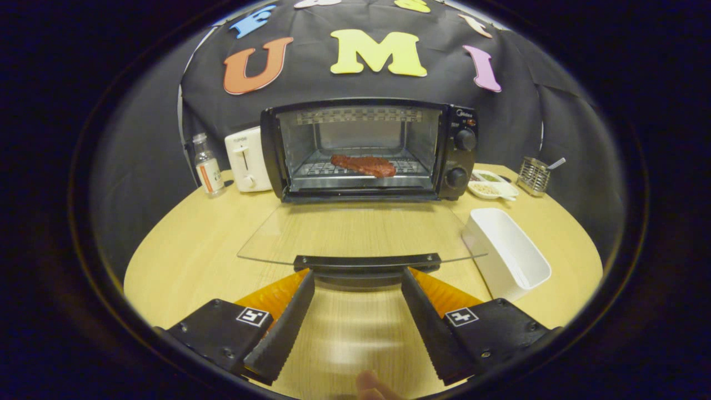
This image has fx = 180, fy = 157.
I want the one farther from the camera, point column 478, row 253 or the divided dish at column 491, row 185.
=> The divided dish at column 491, row 185, it's more distant.
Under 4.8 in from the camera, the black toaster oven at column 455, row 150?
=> no
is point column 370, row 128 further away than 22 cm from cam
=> yes
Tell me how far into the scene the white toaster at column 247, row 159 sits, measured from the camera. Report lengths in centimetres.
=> Maybe 31.5 cm.
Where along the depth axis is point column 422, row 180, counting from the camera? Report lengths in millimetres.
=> About 294 mm from the camera.
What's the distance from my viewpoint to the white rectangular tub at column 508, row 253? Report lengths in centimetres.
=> About 17.8 cm.
